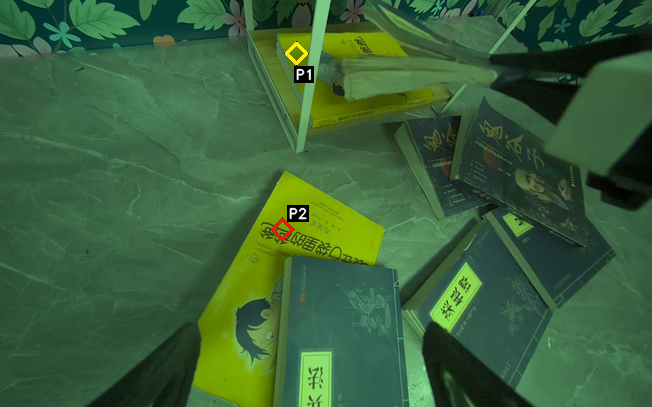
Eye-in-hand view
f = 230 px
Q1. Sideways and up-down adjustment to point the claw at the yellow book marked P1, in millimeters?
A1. 18 mm left / 124 mm up

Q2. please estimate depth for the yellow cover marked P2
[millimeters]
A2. 254 mm

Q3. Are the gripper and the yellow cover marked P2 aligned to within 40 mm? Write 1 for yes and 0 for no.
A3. 0

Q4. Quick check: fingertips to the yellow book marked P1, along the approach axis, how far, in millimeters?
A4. 315 mm

